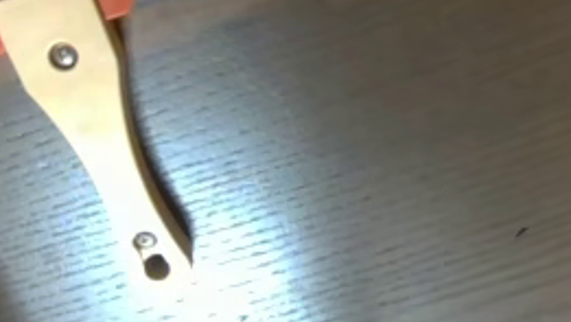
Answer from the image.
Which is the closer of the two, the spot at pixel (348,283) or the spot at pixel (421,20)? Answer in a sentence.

From the camera's viewpoint, the closer of the spot at pixel (348,283) and the spot at pixel (421,20) is the spot at pixel (421,20).

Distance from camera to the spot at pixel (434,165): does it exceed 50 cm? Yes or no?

no

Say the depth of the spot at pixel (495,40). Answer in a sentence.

The depth of the spot at pixel (495,40) is 26.4 cm.

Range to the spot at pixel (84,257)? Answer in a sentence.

The spot at pixel (84,257) is at a depth of 28.9 cm.

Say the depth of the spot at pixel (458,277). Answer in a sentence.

The spot at pixel (458,277) lies at roughly 30.7 cm from the camera.

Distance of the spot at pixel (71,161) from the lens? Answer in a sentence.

From where the picture was taken, the spot at pixel (71,161) is about 27.1 cm away.

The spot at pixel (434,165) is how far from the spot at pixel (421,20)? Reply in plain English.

Straight-line distance, the spot at pixel (421,20) to the spot at pixel (434,165): 6.0 cm.

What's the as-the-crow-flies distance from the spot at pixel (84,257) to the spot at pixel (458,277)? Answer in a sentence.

In the real scene, the spot at pixel (84,257) and the spot at pixel (458,277) are separated by 15.7 cm, point to point.

